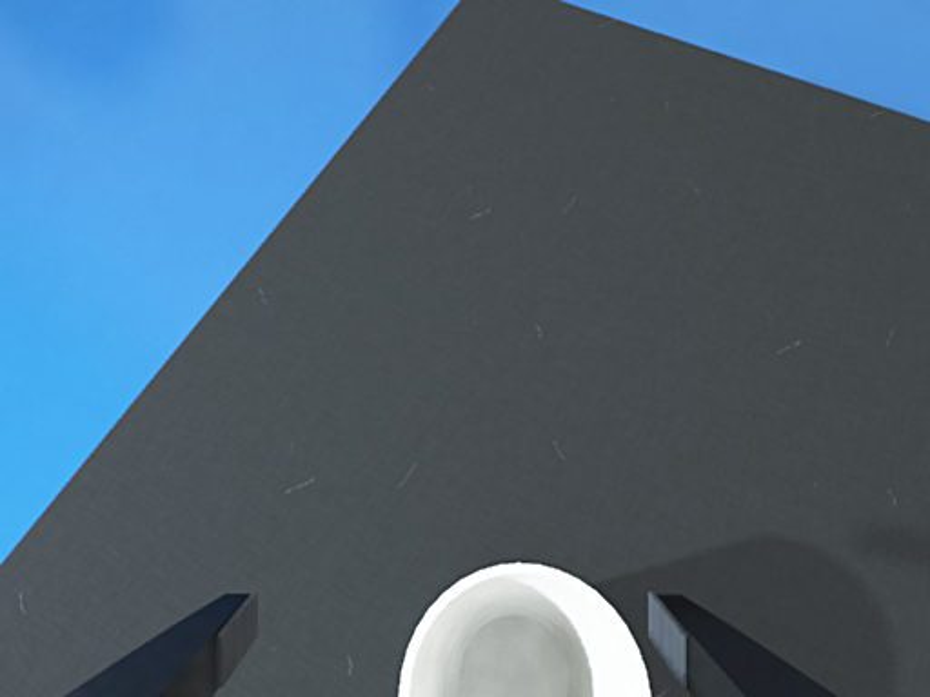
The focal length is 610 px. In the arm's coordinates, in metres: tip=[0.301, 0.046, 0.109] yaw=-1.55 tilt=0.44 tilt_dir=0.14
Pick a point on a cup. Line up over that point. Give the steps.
Cup: at (522, 641)
Spot straight below the gripper: (471, 620)
Offset right in the picture ≈ 0.025 m
Offset up in the picture ≈ -0.010 m
Picture right, in the arm's axes = (cos(yaw), sin(yaw)) = (cos(-1.55), sin(-1.55)) = (0.021, -1.000)
Picture up, in the arm's axes = (-sin(yaw), cos(yaw)) = (1.000, 0.021)
Move = offset right × picture right + offset up × picture up = 0.025 × (0.021, -1.000) + (-0.010) × (1.000, 0.021) = (-0.009, -0.025) m
Goal = tip + move = (0.301, 0.046) + (-0.009, -0.025) = (0.292, 0.021) m
Distance to move = √((-0.009)² + (-0.025)²) = 0.027 m
Lined up to begin with (within 0.02 m)? 0.027 ≥ 0.02, so no
